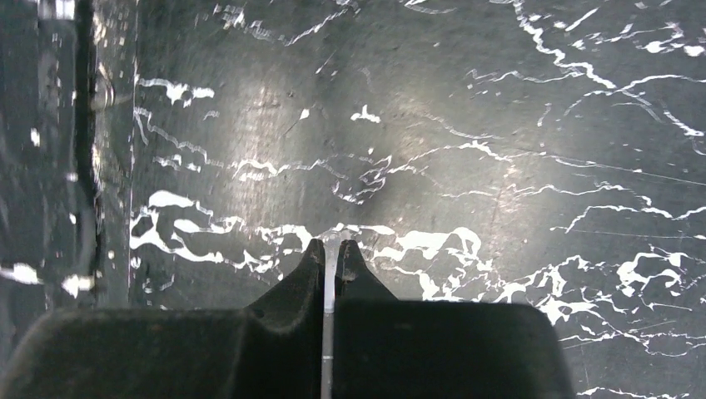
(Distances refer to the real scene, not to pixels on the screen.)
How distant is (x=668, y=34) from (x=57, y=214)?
37.1 centimetres

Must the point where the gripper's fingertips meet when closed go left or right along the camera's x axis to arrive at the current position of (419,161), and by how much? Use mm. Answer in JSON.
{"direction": "right", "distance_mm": 46}

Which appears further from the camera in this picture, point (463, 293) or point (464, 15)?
point (463, 293)

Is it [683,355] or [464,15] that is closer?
[464,15]

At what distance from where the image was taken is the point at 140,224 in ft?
0.72

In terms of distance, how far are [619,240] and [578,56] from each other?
116 millimetres

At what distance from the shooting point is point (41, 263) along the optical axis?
229mm

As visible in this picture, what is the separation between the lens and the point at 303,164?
212 millimetres

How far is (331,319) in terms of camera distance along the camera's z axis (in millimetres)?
41

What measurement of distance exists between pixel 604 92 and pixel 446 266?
13.5 cm

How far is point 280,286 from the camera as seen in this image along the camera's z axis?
0.09 metres

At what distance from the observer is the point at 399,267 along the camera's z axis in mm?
227

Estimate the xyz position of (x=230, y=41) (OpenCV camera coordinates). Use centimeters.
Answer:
(-6.8, -8.8, 19.7)

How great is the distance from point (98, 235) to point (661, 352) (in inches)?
14.91

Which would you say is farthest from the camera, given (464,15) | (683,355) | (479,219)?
(683,355)

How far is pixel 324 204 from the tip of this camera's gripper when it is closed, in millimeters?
71

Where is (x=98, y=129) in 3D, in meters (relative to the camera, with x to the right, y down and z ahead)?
(-0.149, -0.043, 0.209)

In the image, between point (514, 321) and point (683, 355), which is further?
point (683, 355)

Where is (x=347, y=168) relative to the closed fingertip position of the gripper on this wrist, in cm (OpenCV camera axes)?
(0.4, -3.8, 6.4)

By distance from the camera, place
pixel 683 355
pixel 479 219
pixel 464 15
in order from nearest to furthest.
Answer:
pixel 464 15, pixel 479 219, pixel 683 355

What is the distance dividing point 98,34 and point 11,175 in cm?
10.2

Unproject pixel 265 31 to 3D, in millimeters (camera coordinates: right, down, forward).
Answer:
(-48, -94, 195)

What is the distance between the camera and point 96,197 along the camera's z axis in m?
0.22

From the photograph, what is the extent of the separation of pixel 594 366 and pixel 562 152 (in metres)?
0.15

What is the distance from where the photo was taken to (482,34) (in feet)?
0.64

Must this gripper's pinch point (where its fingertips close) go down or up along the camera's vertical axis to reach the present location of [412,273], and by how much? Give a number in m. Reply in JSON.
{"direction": "down", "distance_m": 0.027}

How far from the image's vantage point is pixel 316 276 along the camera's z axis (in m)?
0.10
